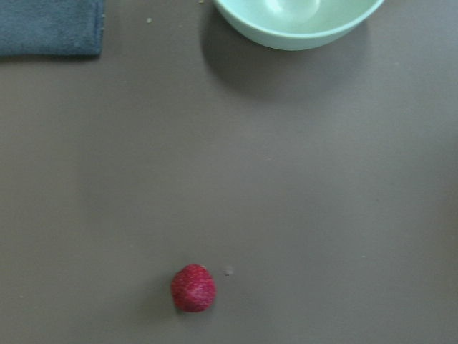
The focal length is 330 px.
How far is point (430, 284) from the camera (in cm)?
24.3
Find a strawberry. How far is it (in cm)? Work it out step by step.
Location: (193, 289)
Edges: (193, 264), (193, 312)
Span in the image = 312 - 264 = 48 px
Real span ≈ 3.1 cm
Distance from the camera = focal length × real span / span in the image = 330 × 3.1 / 48 = 21.3 cm
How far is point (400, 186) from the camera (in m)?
0.252
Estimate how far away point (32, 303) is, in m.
0.248
